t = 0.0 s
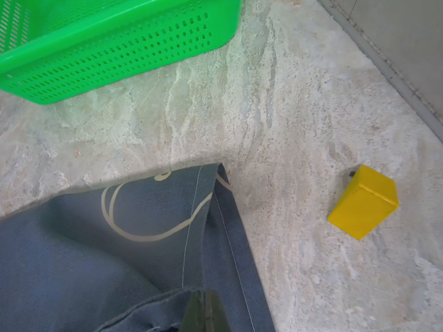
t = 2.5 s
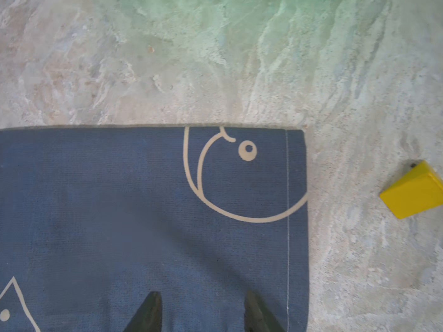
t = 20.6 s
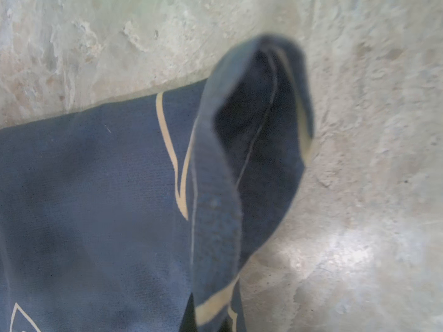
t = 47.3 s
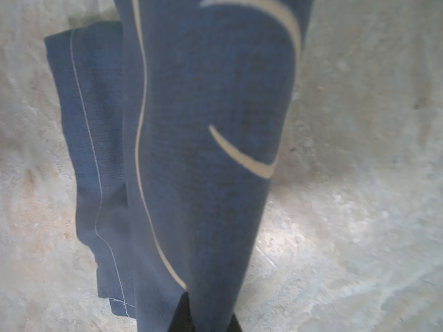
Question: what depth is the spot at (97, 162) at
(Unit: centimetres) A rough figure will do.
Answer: Looking through the camera, the spot at (97, 162) is about 16 cm away.

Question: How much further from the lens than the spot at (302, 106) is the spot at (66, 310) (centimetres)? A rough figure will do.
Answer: In this image, the spot at (66, 310) is behind the spot at (302, 106) by roughly 11 cm.

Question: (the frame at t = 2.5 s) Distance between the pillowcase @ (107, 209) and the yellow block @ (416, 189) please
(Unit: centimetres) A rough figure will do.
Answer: The vector from the pillowcase @ (107, 209) to the yellow block @ (416, 189) has a length of 31 cm.

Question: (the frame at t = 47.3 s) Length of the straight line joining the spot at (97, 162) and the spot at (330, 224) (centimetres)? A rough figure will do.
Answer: From the spot at (97, 162) to the spot at (330, 224) it is 17 cm.

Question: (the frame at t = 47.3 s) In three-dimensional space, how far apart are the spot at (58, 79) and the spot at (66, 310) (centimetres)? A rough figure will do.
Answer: Measured in 3D, the distance from the spot at (58, 79) to the spot at (66, 310) is 25 cm.

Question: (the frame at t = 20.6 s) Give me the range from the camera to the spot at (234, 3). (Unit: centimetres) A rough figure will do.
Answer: The spot at (234, 3) has a depth from the camera of 13 cm.

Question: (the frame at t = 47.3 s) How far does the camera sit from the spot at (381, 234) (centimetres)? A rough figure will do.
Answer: The distance from the camera to the spot at (381, 234) comes out to 13 cm.

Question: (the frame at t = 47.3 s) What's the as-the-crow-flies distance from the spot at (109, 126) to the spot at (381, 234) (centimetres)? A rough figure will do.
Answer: The actual distance between the spot at (109, 126) and the spot at (381, 234) is close to 19 cm.

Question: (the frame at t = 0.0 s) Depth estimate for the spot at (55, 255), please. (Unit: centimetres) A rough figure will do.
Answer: Along the camera's viewing axis, the spot at (55, 255) is 20 cm out.

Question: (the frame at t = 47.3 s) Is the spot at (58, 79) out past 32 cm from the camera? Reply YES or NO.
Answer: NO

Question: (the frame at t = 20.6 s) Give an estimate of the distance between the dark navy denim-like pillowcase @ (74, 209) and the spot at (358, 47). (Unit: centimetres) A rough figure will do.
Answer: Measured in 3D, the distance from the dark navy denim-like pillowcase @ (74, 209) to the spot at (358, 47) is 22 cm.

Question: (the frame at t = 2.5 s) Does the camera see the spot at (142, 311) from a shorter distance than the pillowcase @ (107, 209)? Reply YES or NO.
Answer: YES

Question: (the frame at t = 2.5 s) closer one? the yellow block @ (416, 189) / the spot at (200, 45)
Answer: Of the yellow block @ (416, 189) and the spot at (200, 45), the one in front from the camera's view is the yellow block @ (416, 189).

